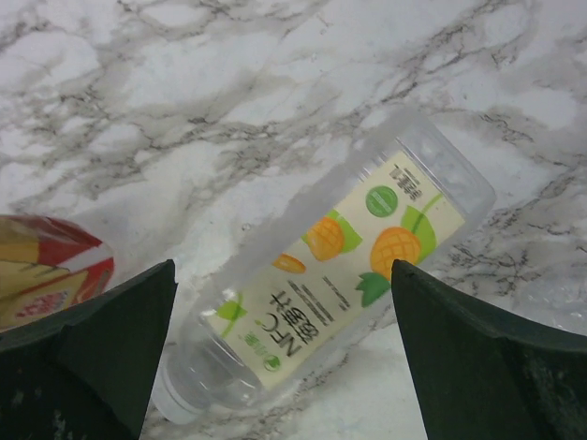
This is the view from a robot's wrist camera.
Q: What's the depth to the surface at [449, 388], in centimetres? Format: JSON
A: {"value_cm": 9.1}
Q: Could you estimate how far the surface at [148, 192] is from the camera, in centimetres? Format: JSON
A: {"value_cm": 29.0}
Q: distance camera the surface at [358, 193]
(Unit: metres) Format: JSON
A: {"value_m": 0.180}
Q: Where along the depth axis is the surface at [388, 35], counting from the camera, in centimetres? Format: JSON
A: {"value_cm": 28.4}
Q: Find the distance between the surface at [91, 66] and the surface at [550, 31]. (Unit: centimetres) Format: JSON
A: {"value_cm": 36.3}
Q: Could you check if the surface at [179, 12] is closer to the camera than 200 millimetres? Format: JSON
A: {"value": false}
